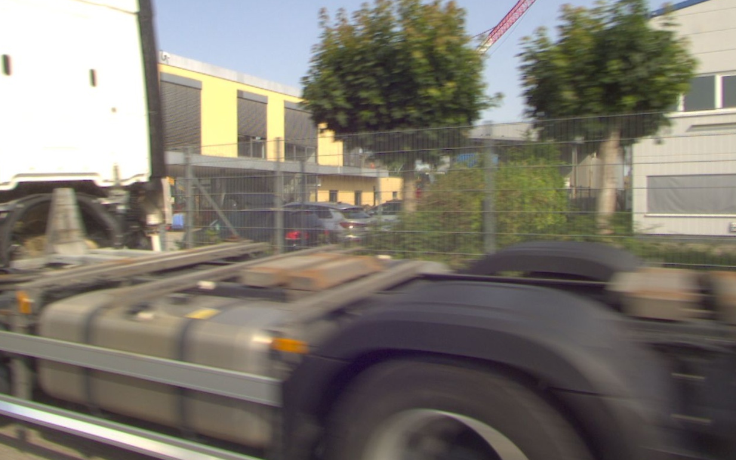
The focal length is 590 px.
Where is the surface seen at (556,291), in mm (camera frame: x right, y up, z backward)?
(1048, -327, -3391)

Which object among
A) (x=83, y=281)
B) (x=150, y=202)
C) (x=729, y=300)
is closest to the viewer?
(x=729, y=300)

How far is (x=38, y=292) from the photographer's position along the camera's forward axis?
3.17 meters

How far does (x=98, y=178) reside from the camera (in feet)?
16.5

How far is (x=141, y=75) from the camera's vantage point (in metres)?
5.37

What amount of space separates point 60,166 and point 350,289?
2.68m

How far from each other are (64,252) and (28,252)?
0.32 meters

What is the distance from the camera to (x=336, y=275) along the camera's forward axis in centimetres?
336

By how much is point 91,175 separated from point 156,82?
115cm

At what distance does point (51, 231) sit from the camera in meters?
4.52

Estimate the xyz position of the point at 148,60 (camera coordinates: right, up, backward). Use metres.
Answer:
(-2.12, 1.58, -5.47)

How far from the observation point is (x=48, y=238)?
484 centimetres

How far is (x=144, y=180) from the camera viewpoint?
5.47 m

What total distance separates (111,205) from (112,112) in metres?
0.81

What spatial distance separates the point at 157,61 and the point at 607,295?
176 inches

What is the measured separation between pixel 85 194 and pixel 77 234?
1.27 meters

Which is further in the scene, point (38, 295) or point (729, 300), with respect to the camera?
point (38, 295)

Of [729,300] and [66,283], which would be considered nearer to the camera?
[729,300]

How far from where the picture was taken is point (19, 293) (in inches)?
118

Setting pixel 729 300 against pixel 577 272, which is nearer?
pixel 729 300

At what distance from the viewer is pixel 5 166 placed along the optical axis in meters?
4.23

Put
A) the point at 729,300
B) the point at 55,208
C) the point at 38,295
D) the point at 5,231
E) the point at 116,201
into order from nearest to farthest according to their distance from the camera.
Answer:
1. the point at 729,300
2. the point at 38,295
3. the point at 5,231
4. the point at 55,208
5. the point at 116,201

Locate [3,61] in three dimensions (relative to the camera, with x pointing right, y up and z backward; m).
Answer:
(-2.73, 1.22, -4.16)
